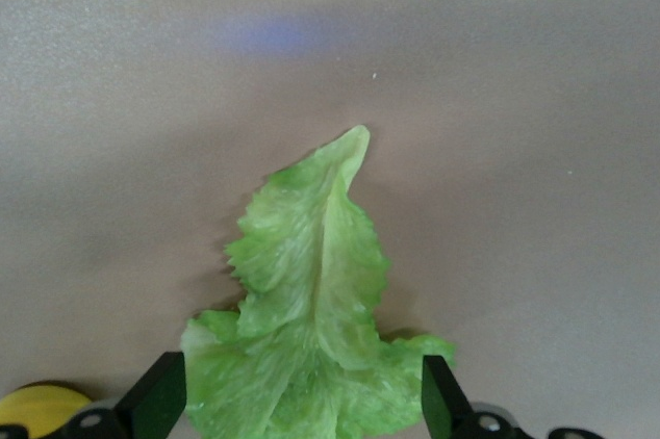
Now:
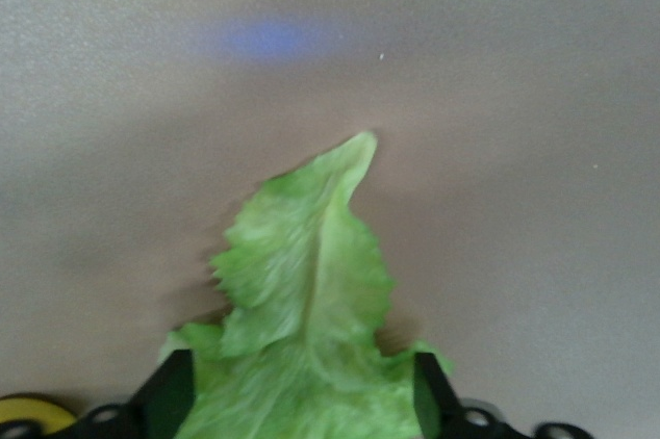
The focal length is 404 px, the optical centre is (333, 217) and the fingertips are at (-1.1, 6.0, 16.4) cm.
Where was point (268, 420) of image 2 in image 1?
[284, 398]
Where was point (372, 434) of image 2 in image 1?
[385, 409]
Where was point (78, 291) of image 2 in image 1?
[102, 284]
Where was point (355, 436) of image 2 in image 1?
[369, 411]
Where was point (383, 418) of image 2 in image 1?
[394, 393]
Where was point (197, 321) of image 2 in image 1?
[214, 308]
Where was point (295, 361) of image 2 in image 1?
[306, 341]
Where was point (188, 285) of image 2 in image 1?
[205, 274]
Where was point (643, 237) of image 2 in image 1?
[618, 237]
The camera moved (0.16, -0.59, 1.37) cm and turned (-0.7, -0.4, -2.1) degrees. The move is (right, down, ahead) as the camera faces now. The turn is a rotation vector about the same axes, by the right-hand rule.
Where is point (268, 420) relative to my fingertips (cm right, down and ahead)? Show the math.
Same point in image 1: (284, 398)
Lens distortion: small
With the camera's turn undone = (284, 398) rotated by (0.7, 0.4, 2.1) degrees = (281, 390)
Disparity in y = 390 - 420 = -30 px
Pixels from centre = 390 - 217 = 173 px
Depth = (focal length * move down - pixels from centre * move ahead) / disparity = (404 * (-0.59) - 173 * 1.37) / (-30) = (-238.36 - 237.01) / (-30) = -475.37 / (-30) = 15.8 cm
Right of the camera = (x - centre x) * depth / focal length = (268 - 333) * 15.8 / 404 = -2.5 cm
Down from the camera = (y - centre y) * depth / focal length = (420 - 217) * 15.8 / 404 = 7.9 cm
Offset = (right, down, depth) - fingertips = (-2.5, 7.9, 15.8) - (-1.1, 6.0, 16.4) = (-1.4, 1.9, -0.6) cm
Would closing now pinch that exact spot? no
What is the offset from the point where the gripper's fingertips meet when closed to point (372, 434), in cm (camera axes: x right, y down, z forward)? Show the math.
Same point in image 1: (385, 409)
Lens distortion: small
With the camera's turn undone = (385, 409) rotated by (0.7, 0.4, 2.1) degrees = (381, 405)
Disparity in y = 405 - 434 = -29 px
Pixels from centre = 405 - 217 = 188 px
Depth = (focal length * move down - pixels from centre * move ahead) / disparity = (404 * (-0.59) - 188 * 1.37) / (-29) = (-238.36 - 257.56) / (-29) = -495.92 / (-29) = 17.1 cm
Right of the camera = (x - centre x) * depth / focal length = (372 - 333) * 17.1 / 404 = 1.7 cm
Down from the camera = (y - centre y) * depth / focal length = (434 - 217) * 17.1 / 404 = 9.2 cm
Offset = (right, down, depth) - fingertips = (1.7, 9.2, 17.1) - (-1.1, 6.0, 16.4) = (2.8, 3.2, 0.7) cm
Would closing now pinch that exact spot? no
